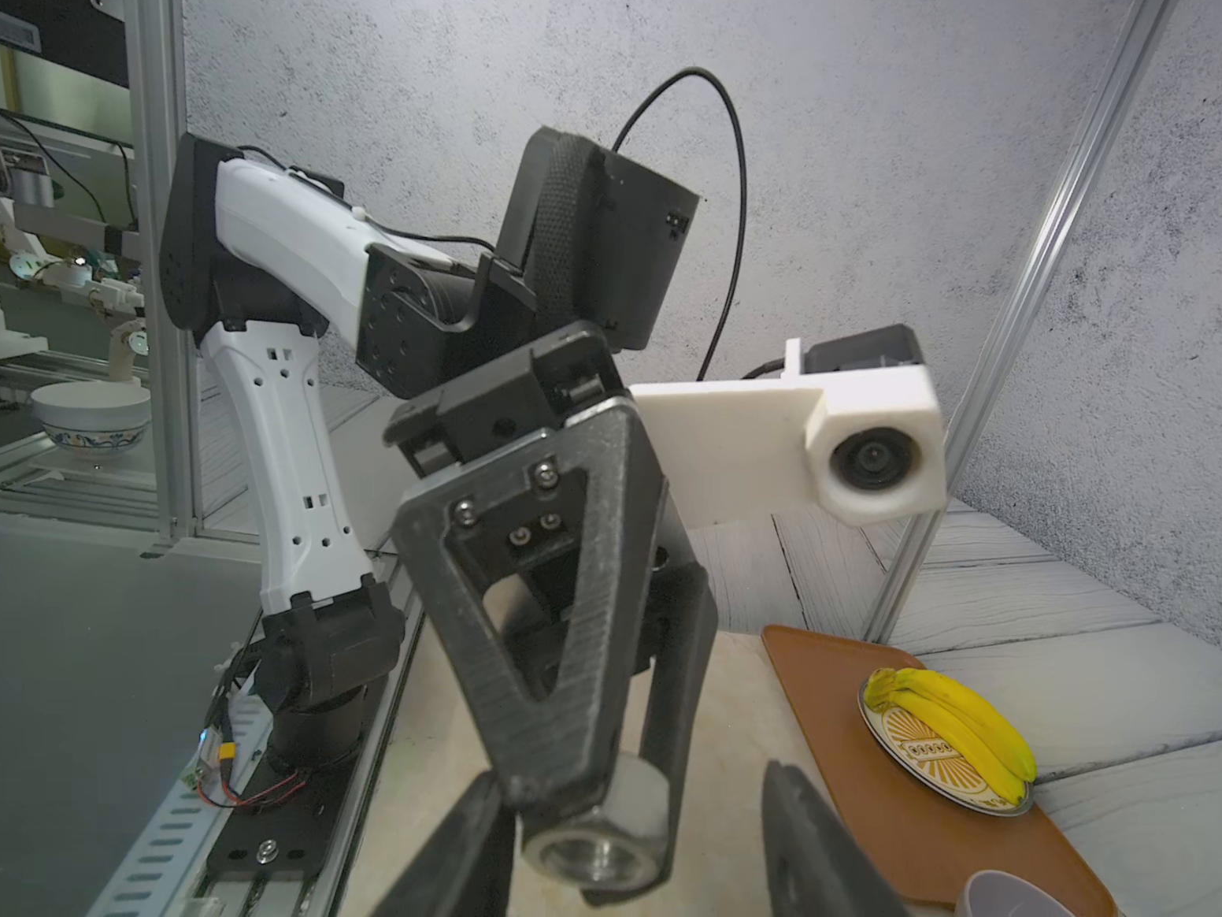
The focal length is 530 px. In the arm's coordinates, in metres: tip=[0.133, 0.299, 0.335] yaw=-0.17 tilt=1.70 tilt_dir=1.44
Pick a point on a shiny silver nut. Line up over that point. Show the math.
Shiny silver nut: at (600, 838)
Where the gripper would land: (645, 778)
Offset right in the image ≈ -0.007 m
Offset up in the image ≈ -0.011 m
Image right, in the arm's axes = (cos(yaw), sin(yaw)) = (cos(-0.17), sin(-0.17)) = (0.986, -0.169)
Image up, in the arm's axes = (-sin(yaw), cos(yaw)) = (0.169, 0.986)
Move = offset right × image right + offset up × image up = -0.007 × (0.986, -0.169) + (-0.011) × (0.169, 0.986) = (-0.009, -0.010) m
Goal = tip + move = (0.133, 0.299) + (-0.009, -0.010) = (0.124, 0.289) m
Length of the move = √((-0.009)² + (-0.010)²) = 0.013 m
Lined up before the move (within 0.02 m)? 0.013 < 0.02, so yes
